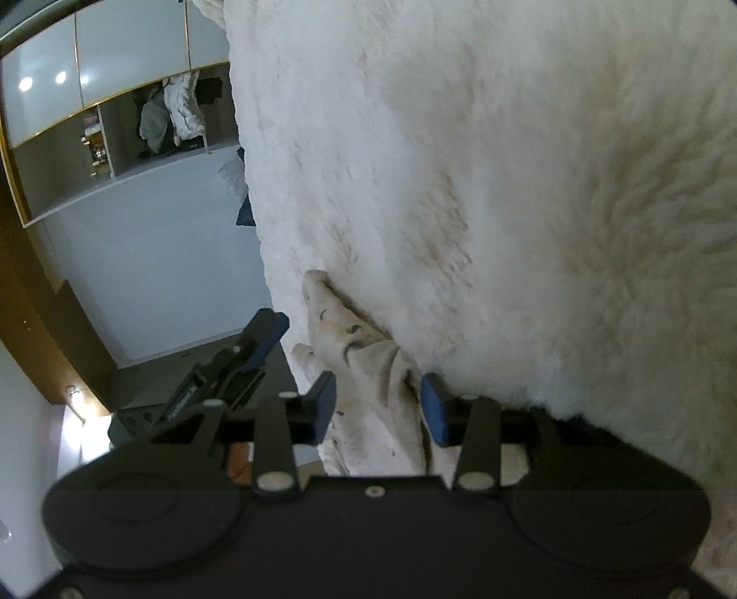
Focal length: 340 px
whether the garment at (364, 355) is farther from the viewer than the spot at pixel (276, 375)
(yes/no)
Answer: no
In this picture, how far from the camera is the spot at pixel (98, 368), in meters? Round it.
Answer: The spot at pixel (98, 368) sits about 2.03 meters away.
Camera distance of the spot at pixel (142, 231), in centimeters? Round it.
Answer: 184 centimeters.
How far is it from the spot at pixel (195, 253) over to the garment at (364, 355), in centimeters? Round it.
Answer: Best guess: 233 centimeters.
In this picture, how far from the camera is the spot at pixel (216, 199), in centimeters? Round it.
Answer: Roughly 193 centimeters.
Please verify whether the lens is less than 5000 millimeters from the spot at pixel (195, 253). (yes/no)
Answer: yes
